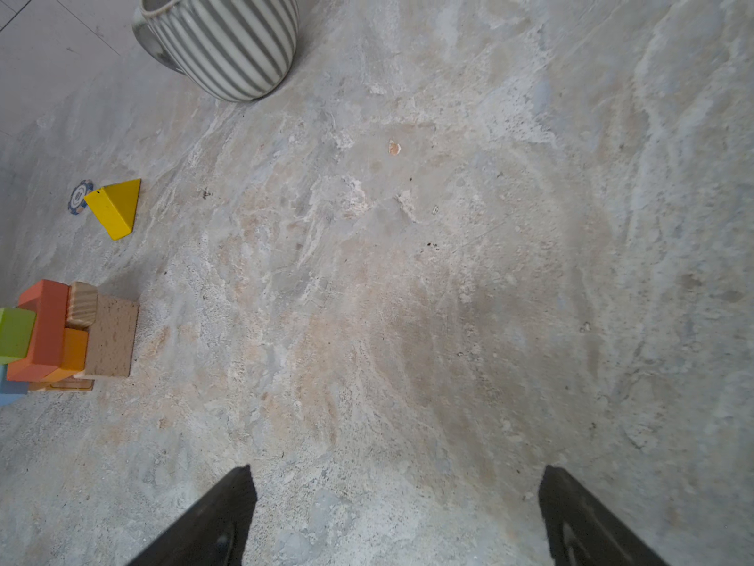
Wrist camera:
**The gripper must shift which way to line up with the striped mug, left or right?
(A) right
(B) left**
B

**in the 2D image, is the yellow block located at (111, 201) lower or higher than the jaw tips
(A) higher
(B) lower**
A

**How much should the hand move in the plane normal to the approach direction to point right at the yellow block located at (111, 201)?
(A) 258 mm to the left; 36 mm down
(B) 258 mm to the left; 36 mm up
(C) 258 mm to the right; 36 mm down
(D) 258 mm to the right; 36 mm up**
B

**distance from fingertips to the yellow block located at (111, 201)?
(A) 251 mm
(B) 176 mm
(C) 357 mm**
C

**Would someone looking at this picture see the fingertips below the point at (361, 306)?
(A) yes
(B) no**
A

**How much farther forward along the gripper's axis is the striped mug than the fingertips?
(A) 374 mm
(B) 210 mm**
B

